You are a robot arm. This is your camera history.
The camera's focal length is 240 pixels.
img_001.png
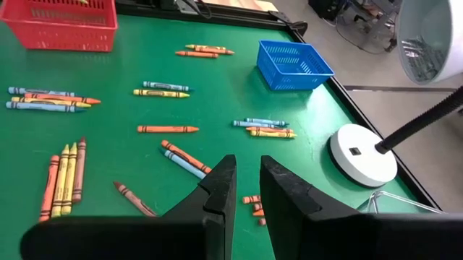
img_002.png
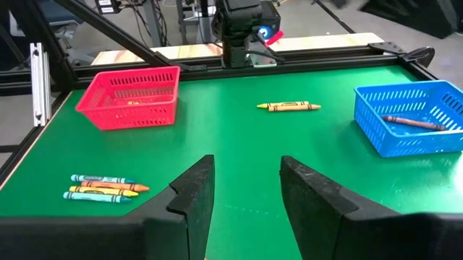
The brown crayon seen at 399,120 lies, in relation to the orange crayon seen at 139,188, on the right side of it in the image.
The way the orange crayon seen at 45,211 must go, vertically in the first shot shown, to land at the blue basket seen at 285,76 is up.
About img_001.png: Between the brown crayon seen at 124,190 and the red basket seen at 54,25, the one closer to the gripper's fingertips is the brown crayon.
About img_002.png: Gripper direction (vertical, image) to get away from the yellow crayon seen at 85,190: up.
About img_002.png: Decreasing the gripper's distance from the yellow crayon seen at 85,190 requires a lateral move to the left.
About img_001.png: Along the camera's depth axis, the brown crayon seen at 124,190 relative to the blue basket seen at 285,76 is closer.
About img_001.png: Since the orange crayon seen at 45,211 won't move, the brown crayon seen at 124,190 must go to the left in the image to meet it.
